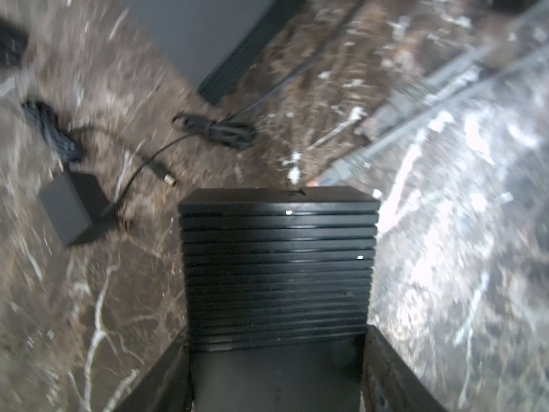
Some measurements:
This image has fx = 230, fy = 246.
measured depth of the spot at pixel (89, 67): 206 millimeters
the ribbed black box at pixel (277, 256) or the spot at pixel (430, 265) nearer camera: The ribbed black box at pixel (277, 256)
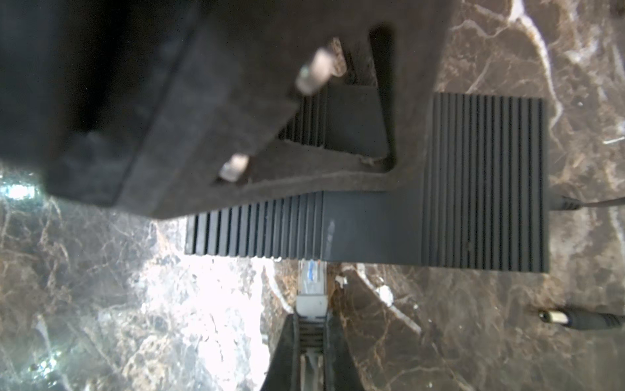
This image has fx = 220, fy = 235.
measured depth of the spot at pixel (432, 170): 86 millimeters
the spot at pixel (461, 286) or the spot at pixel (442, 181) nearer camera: The spot at pixel (442, 181)
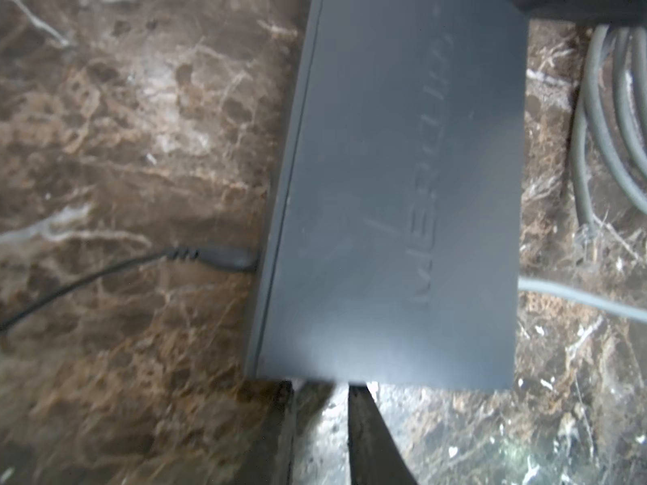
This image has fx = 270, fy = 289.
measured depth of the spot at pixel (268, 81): 107 millimeters
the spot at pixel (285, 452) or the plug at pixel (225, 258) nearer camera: The spot at pixel (285, 452)
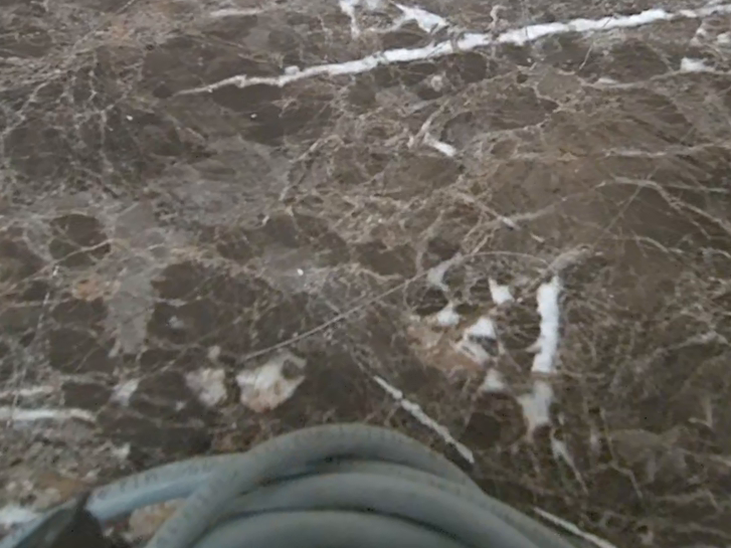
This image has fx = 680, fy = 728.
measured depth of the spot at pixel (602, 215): 193 millimeters
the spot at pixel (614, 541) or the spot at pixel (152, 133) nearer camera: The spot at pixel (614, 541)
